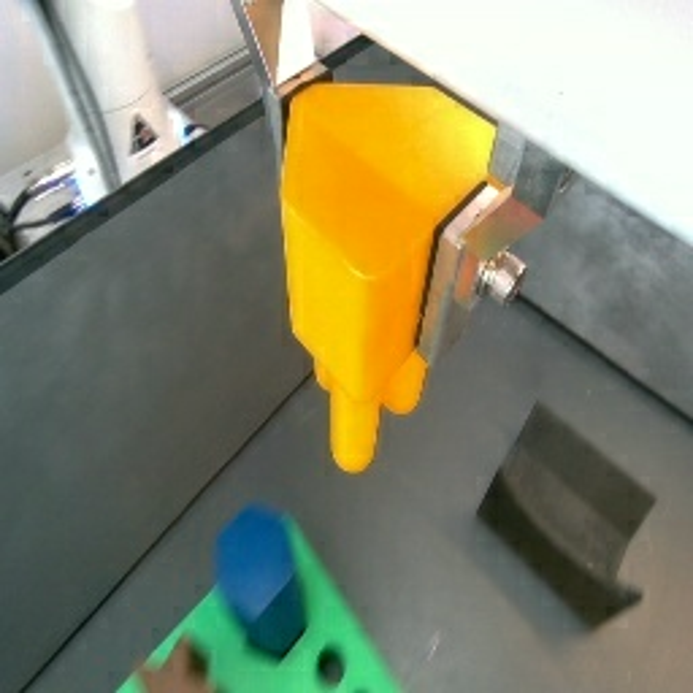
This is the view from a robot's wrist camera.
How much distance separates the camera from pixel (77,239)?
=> 14.5 inches
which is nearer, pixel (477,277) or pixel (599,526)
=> pixel (477,277)
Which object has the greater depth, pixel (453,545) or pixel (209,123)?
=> pixel (209,123)
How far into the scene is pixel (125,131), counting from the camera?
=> 20.1 inches
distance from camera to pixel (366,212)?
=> 4.4 inches
